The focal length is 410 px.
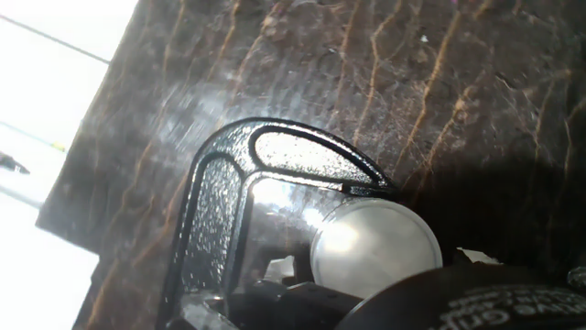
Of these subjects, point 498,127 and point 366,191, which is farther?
point 498,127

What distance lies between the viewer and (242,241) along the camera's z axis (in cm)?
28.8

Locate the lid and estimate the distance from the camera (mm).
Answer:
[375, 247], 221 mm

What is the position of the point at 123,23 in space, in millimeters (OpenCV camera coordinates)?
(-125, -103, 297)

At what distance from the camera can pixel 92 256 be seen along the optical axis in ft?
0.961

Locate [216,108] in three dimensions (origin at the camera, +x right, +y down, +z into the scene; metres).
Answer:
(-0.058, -0.042, 0.294)

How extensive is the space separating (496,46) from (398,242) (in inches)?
6.64

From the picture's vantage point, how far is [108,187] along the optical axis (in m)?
0.294

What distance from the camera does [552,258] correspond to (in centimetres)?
28.9

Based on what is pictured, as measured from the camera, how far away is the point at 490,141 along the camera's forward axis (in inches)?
11.48

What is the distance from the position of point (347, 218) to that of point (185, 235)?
0.124m

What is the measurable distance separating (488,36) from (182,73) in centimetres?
21.7

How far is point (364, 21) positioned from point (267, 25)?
69mm

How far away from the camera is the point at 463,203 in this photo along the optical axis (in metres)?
0.291

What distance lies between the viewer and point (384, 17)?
0.294 meters

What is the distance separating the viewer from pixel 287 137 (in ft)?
0.914
